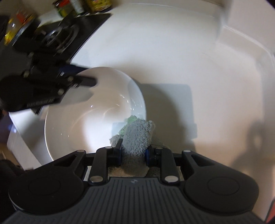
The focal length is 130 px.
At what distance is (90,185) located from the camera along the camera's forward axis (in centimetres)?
5.2

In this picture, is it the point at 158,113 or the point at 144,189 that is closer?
the point at 144,189

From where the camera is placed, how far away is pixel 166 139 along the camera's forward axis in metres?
0.234

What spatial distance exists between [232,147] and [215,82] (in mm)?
148

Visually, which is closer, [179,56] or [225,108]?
[225,108]

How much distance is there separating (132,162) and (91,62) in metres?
0.331

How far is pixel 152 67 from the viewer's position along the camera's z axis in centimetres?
29.0

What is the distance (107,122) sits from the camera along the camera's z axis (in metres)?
0.210

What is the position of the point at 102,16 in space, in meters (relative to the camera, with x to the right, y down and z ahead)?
(-0.136, -0.412, 0.429)

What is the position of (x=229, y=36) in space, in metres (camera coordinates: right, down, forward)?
(0.312, -0.242, 0.272)

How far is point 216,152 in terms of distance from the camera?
201mm

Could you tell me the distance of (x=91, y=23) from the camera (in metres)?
0.429

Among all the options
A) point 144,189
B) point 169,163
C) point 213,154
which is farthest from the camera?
point 213,154

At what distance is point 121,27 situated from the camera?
370 millimetres

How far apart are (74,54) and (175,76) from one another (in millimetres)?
338

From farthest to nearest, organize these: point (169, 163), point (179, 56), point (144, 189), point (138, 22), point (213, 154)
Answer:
point (138, 22), point (179, 56), point (213, 154), point (169, 163), point (144, 189)

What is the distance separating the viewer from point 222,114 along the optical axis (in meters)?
0.219

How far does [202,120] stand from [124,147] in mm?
188

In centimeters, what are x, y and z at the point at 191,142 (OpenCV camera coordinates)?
(11.1, 5.9, 22.1)

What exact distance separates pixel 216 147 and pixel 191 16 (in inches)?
17.12

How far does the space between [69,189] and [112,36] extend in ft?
1.387

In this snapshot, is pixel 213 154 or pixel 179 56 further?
pixel 179 56

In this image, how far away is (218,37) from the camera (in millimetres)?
277
